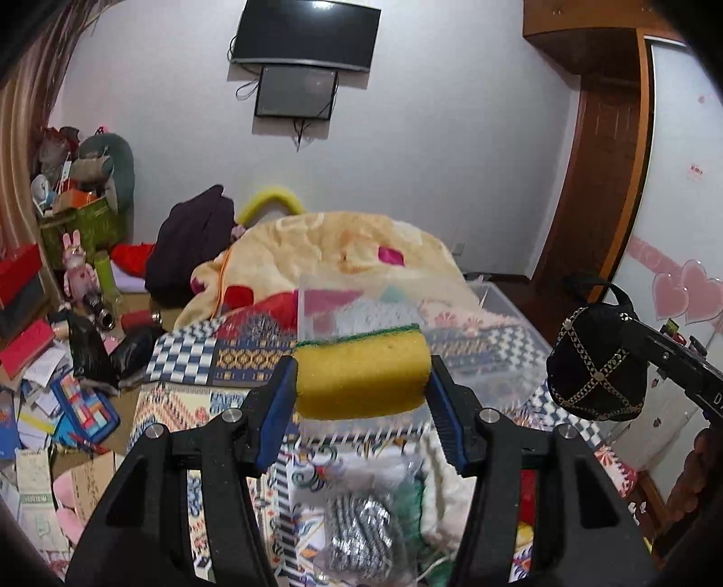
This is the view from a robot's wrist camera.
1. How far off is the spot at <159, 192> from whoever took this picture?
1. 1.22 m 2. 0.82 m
1. 1.22 m
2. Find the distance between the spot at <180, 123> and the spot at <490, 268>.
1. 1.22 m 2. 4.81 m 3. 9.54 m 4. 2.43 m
4. 2.43 m
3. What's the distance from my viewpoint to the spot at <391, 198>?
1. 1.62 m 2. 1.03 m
1. 1.62 m
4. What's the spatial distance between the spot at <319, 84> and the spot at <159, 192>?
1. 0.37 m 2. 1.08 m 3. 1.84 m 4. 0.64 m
2. 1.08 m
